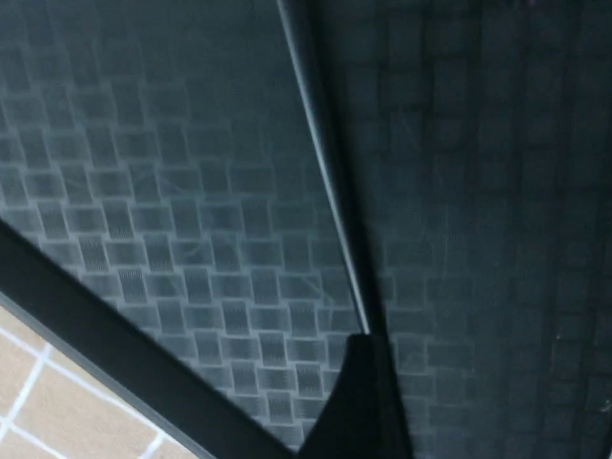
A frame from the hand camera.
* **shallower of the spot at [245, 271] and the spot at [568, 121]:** The spot at [568, 121]
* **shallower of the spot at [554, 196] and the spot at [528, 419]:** The spot at [554, 196]
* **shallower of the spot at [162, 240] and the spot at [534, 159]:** The spot at [534, 159]
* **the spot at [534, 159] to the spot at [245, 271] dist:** 9 centimeters
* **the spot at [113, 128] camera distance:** 16 centimeters
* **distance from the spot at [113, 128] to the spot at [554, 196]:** 12 centimeters
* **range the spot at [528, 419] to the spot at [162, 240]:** 12 centimeters
